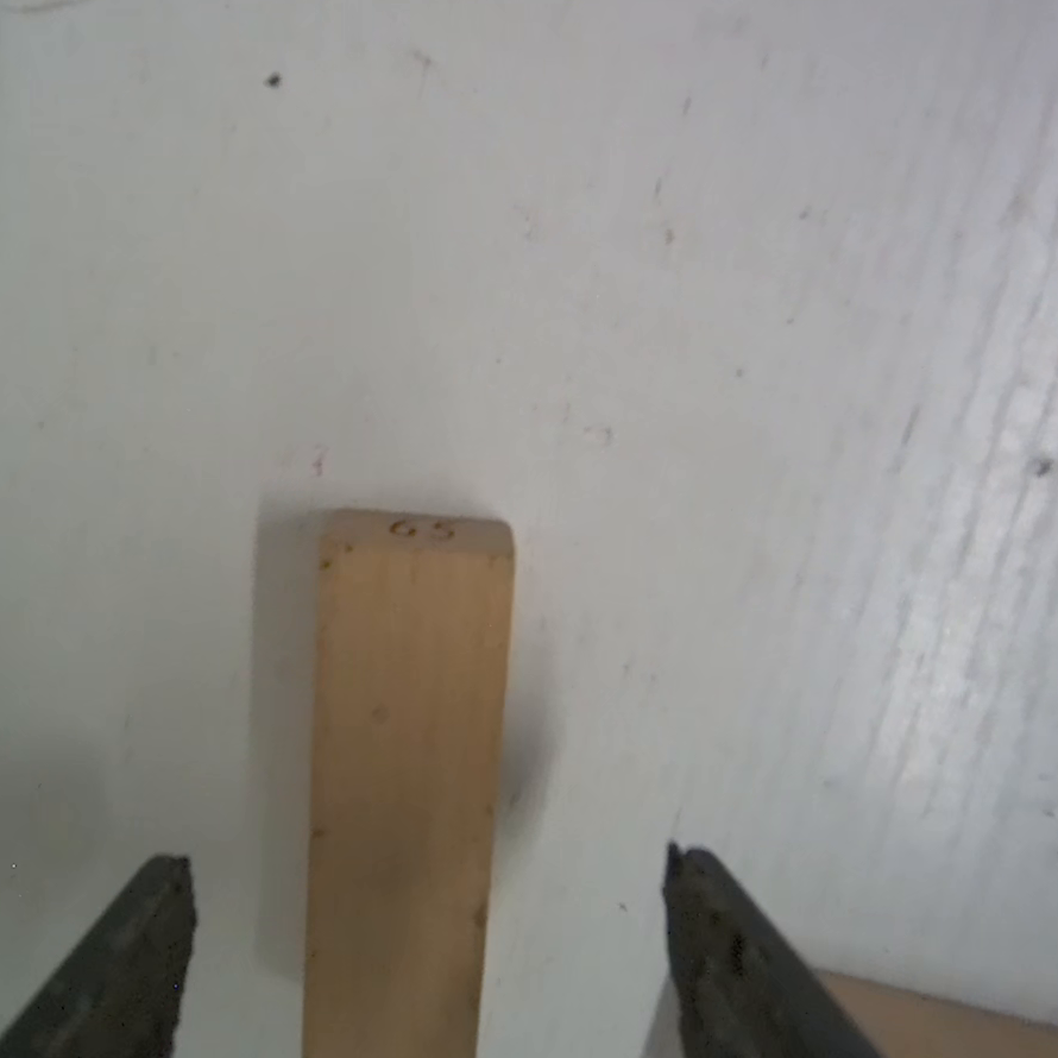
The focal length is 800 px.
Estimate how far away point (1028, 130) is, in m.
0.095
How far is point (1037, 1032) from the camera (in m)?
0.113
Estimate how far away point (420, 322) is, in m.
0.105
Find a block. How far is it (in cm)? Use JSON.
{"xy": [413, 655], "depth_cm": 10.0}
